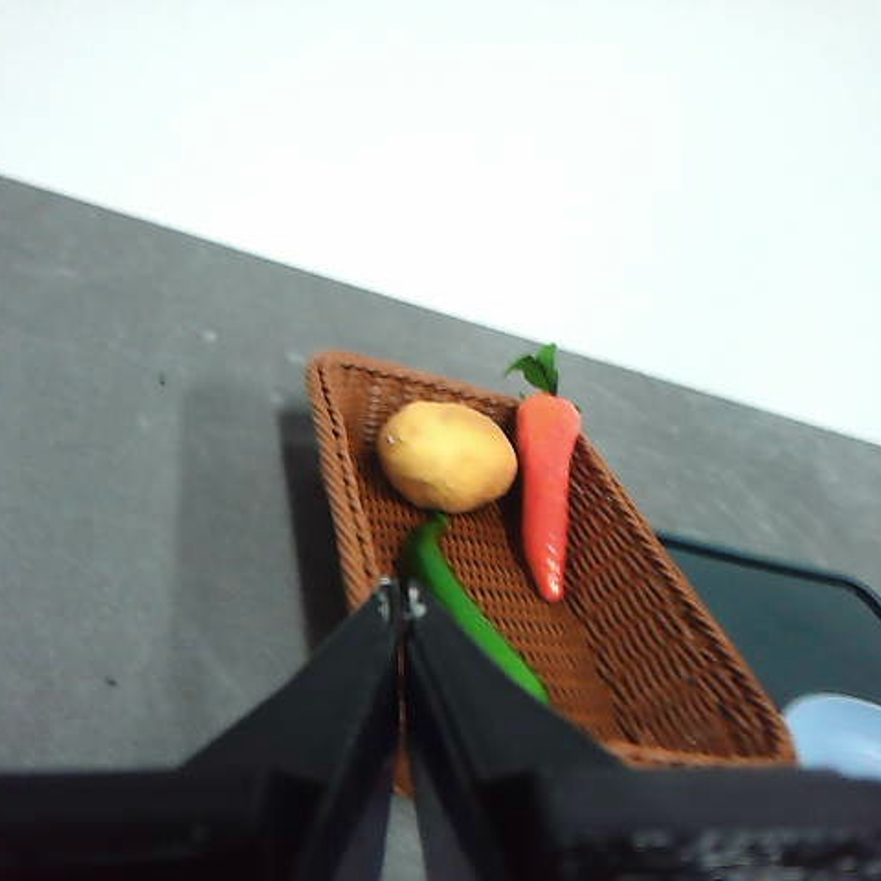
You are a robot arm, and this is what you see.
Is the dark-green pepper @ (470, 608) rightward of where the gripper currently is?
yes
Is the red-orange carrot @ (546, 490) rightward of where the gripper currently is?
yes
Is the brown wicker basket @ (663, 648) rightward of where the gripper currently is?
yes
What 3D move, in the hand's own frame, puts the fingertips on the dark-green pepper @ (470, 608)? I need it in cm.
right 3.2cm, down 13.2cm, forward 21.3cm
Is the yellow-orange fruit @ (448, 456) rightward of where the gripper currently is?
yes
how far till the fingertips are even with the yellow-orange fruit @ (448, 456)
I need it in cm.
~30.7cm
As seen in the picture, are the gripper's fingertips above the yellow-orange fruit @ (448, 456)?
no
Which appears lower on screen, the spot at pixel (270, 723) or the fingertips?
the spot at pixel (270, 723)
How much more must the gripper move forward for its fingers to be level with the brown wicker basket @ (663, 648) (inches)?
~9.1in
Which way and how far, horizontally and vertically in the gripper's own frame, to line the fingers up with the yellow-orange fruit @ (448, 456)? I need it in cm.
right 2.6cm, down 9.4cm
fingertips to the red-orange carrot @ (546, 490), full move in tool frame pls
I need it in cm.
right 8.4cm, down 12.3cm, forward 32.4cm
